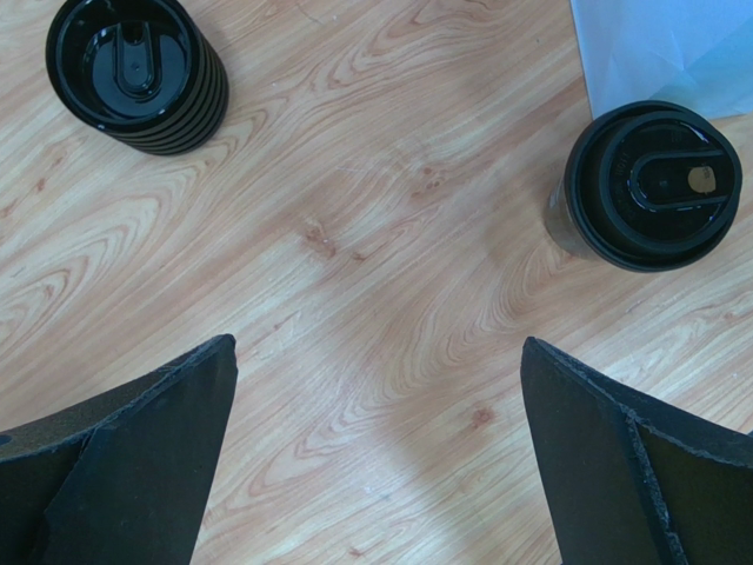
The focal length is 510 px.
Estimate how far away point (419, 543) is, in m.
0.36
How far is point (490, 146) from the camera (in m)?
0.36
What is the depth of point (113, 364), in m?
0.36
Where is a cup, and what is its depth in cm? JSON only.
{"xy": [642, 205], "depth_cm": 25.1}
